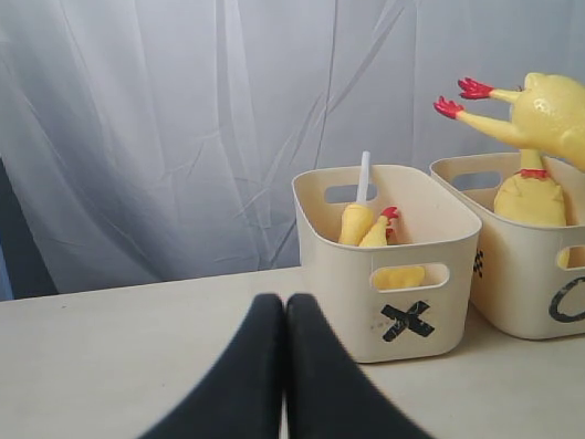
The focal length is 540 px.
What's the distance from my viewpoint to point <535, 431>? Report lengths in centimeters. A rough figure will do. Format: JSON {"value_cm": 50}
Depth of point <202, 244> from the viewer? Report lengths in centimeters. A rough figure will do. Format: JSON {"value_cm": 95}
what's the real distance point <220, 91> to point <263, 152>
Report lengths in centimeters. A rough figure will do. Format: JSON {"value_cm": 12}
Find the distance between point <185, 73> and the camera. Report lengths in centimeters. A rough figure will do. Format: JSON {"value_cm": 80}
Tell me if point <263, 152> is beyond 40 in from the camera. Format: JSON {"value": false}
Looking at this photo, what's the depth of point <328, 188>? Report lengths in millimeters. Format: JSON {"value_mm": 778}
